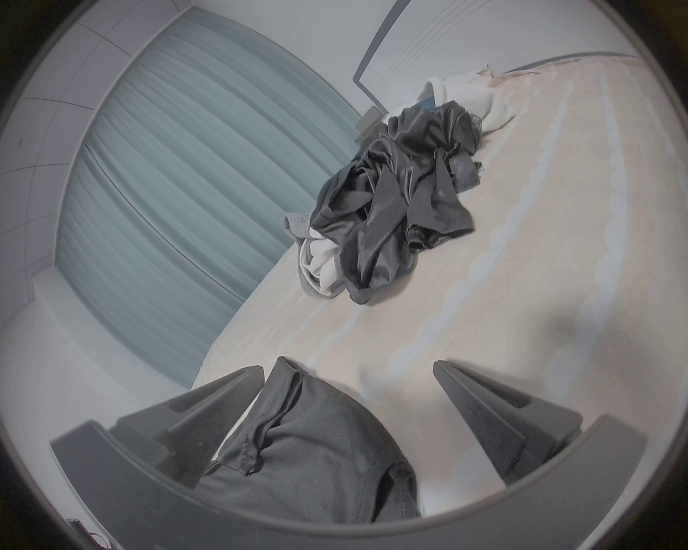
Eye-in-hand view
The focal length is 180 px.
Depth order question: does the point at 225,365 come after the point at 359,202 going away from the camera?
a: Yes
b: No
a
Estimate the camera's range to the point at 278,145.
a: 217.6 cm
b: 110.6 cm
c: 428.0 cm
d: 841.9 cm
b
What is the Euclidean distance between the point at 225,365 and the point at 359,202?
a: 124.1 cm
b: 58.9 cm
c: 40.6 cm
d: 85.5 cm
b
